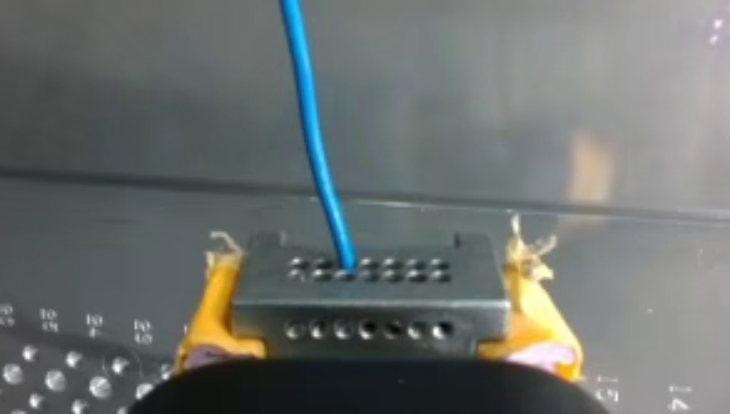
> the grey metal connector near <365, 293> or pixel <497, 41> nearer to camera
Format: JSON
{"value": "grey metal connector near <365, 293>"}
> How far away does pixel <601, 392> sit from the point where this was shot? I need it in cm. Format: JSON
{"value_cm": 22.2}
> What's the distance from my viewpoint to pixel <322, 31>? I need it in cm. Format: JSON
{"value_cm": 22.4}
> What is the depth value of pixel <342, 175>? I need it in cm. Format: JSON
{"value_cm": 23.2}
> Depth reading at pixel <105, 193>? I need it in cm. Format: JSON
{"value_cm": 26.0}
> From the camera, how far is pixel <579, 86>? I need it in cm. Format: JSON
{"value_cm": 20.5}
